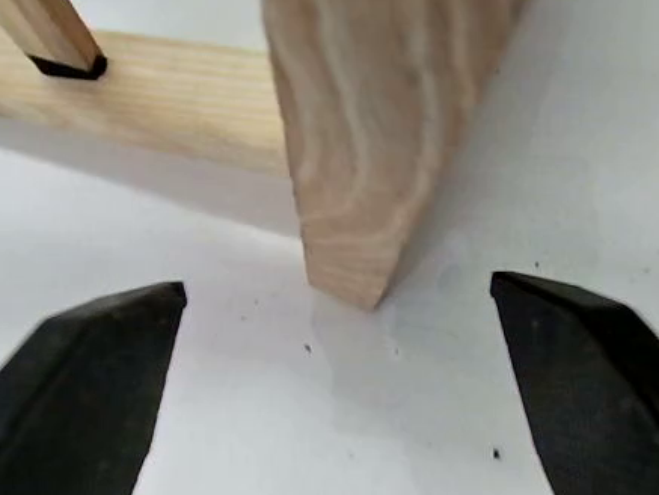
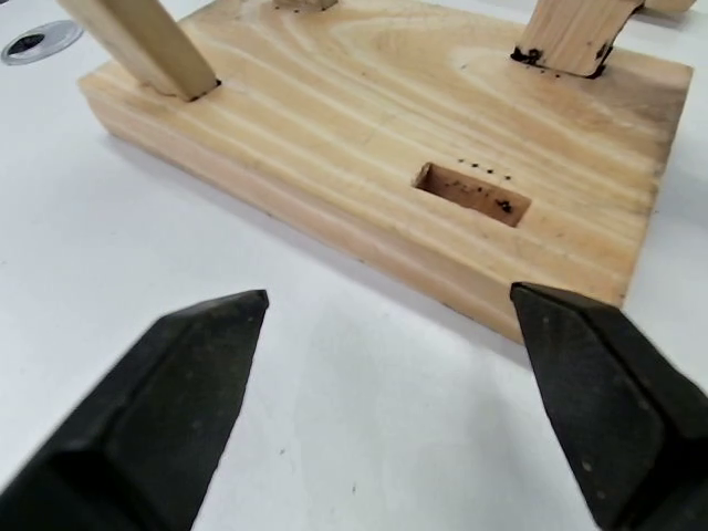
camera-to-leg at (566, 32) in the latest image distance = 15.6cm.
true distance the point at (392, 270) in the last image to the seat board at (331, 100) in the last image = 9.0cm.
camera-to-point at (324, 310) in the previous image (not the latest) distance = 14.6cm.
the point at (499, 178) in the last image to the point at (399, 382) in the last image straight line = 8.9cm.
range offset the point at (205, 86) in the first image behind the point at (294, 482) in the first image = 3.4cm.
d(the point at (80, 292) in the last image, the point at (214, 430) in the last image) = 12.9cm.
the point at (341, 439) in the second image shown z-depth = 11.9cm.
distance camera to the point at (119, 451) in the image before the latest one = 6.9cm.
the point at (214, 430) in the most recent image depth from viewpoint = 7.1cm.
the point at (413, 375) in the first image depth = 13.8cm.
